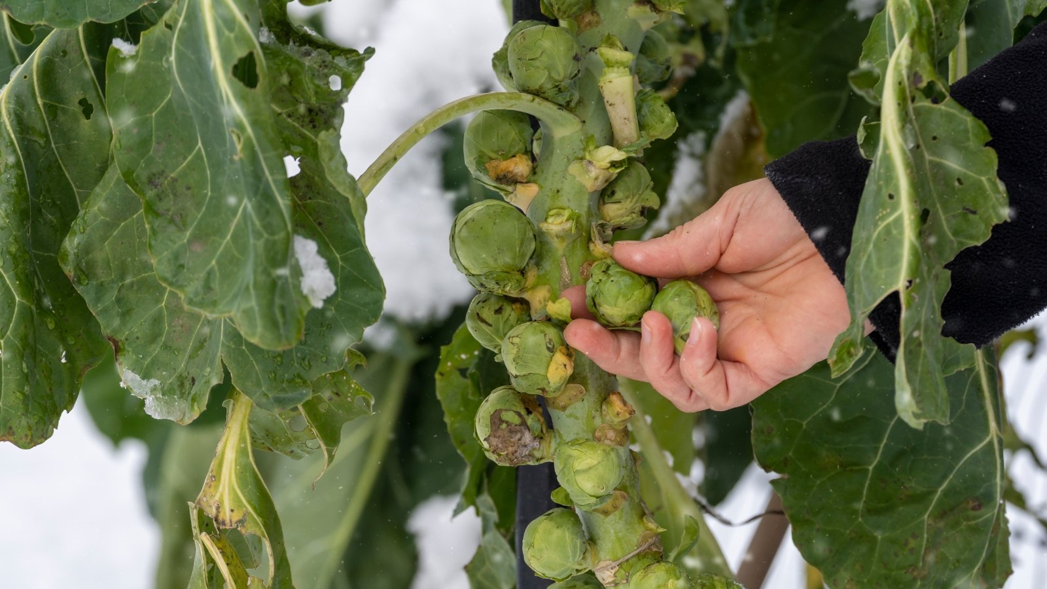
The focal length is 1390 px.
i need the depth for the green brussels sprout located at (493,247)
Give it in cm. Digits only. 50.2
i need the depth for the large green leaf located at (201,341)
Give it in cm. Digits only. 49.7
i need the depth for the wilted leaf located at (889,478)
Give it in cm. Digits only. 64.4
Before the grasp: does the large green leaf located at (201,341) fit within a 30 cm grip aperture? yep
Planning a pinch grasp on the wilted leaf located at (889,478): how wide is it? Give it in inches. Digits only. 5.0
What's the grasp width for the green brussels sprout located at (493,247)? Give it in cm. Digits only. 3.1
